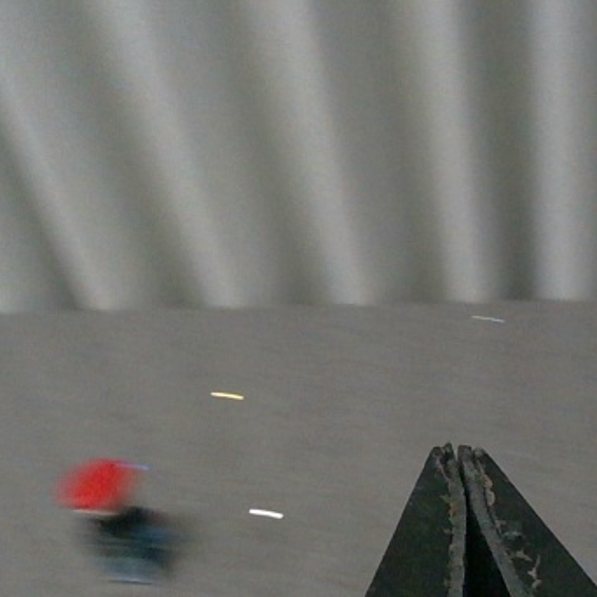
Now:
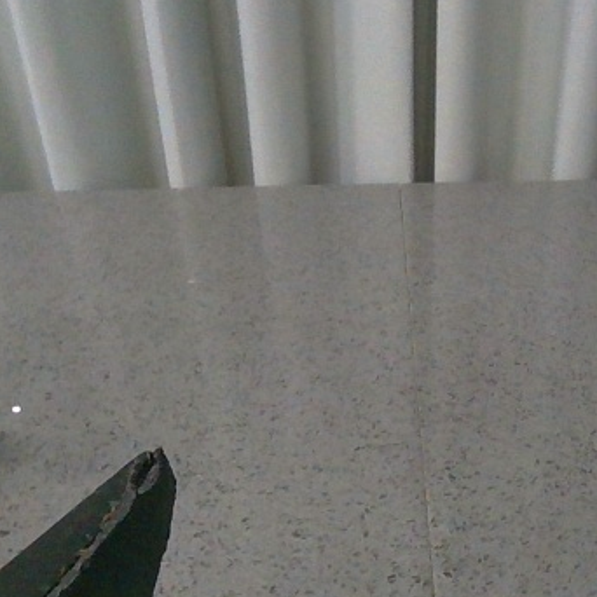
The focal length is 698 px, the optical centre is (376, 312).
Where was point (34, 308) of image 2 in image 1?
[364, 486]
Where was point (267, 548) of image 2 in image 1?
out of view
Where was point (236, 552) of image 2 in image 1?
out of view
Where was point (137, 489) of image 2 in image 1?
on the gripper
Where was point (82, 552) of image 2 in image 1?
on the gripper
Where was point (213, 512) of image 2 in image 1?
out of view
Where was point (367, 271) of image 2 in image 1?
out of view
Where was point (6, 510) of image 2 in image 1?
out of view
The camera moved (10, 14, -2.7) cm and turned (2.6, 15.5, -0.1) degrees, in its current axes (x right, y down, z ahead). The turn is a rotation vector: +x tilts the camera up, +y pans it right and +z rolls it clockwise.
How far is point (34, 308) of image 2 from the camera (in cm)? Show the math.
Same point in image 1: (364, 486)
Lens distortion: small
Corrected for the turn = (364, 486) rotated by (-2.6, -15.5, 0.1) degrees = (168, 528)
Disparity in y = 528 − 308 = 220 px
Pixels from centre = 528 − 312 = 216 px
Depth = (focal length × move down − pixels from centre × move ahead) ÷ disparity = (698 × 14 − 216 × (-2.7)) ÷ 220 = (9772 − (-583.2)) ÷ 220 = 10355.2 ÷ 220 = 47.1 cm
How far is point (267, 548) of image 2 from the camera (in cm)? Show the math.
Same point in image 1: out of view, so can't triangulate
Depth by eye ≈ 28.8 cm
